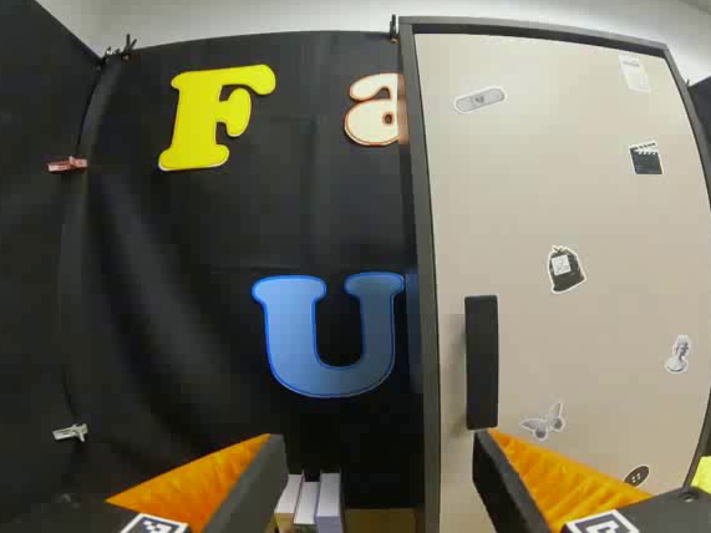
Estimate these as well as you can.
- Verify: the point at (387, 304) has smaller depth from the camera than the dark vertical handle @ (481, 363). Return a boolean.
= False
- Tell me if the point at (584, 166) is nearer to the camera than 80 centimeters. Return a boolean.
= True
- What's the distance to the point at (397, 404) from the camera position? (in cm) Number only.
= 79.2
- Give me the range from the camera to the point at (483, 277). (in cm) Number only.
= 36.3
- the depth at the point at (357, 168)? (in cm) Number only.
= 86.0
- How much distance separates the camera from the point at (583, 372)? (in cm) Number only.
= 34.6
